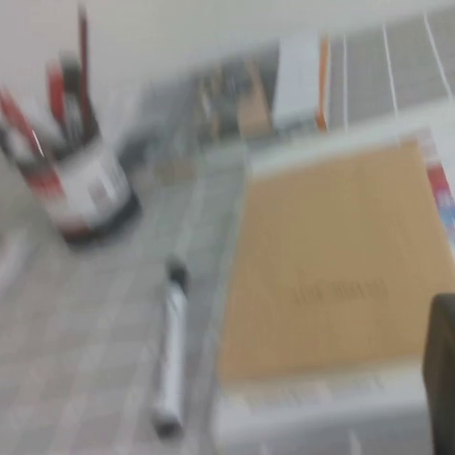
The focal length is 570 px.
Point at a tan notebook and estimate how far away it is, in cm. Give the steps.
Location: (342, 261)
Edge pixels: (230, 284), (446, 243)
Apparent size = √((446 - 230)² + (284 - 243)²) = 220 px
Actual size ≈ 14.0 cm
Depth = focal length × actual size / apparent size = 570 × 14.0 / 220 = 36.3 cm
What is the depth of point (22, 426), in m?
0.397
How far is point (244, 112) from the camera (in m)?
0.599
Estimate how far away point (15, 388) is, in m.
0.431
